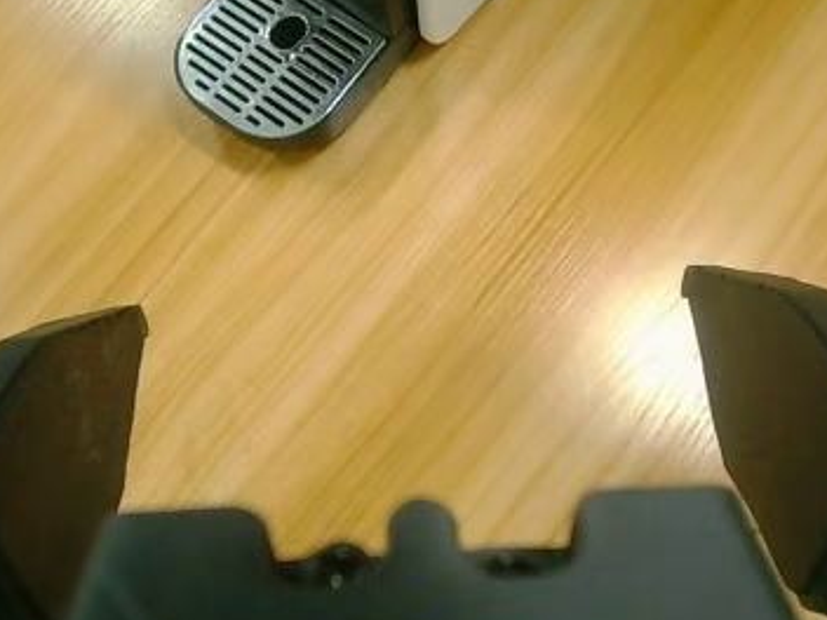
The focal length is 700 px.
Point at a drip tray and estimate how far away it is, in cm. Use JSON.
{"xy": [273, 59], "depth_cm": 31.8}
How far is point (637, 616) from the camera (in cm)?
5.0
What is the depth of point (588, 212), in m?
0.318
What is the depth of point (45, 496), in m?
0.091
